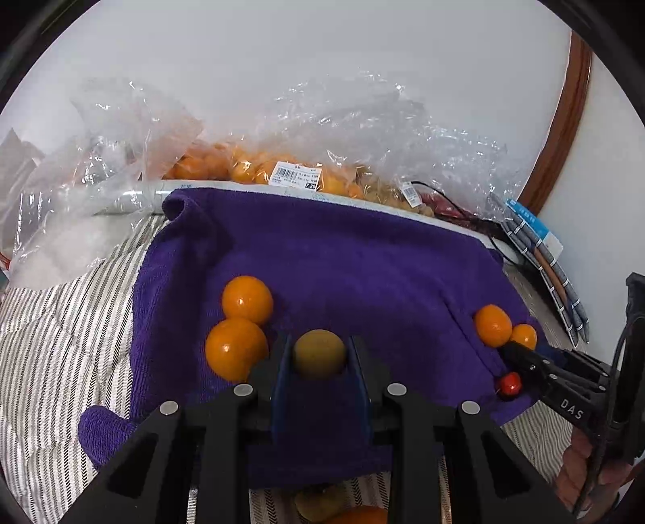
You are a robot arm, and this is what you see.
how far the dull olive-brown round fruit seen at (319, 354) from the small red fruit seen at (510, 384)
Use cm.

16.6

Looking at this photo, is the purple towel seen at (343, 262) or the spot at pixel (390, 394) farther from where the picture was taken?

purple towel seen at (343, 262)

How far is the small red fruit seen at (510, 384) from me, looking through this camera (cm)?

14.2

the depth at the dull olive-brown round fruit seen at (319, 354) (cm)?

10.6

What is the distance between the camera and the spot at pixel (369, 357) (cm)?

9.7

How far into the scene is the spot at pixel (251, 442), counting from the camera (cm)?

6.4

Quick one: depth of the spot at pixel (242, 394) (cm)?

7.3

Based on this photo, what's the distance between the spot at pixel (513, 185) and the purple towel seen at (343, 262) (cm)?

60.2

